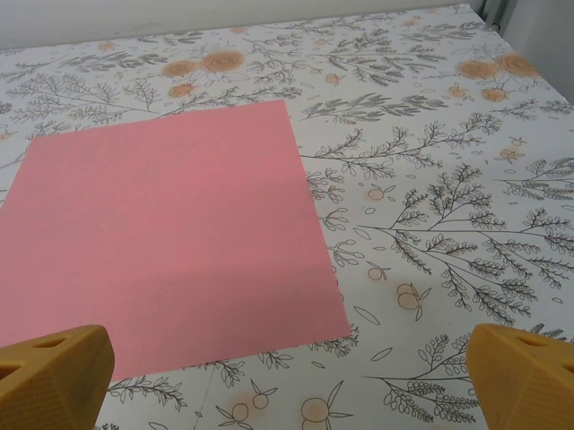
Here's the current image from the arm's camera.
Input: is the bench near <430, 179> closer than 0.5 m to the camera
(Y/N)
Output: Y
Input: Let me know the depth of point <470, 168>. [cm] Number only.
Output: 22.4
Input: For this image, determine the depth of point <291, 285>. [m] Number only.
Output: 0.178
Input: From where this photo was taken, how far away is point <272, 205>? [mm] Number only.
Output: 213
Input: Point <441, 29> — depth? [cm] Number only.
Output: 34.9
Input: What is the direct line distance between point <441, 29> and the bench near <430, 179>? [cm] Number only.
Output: 21.8
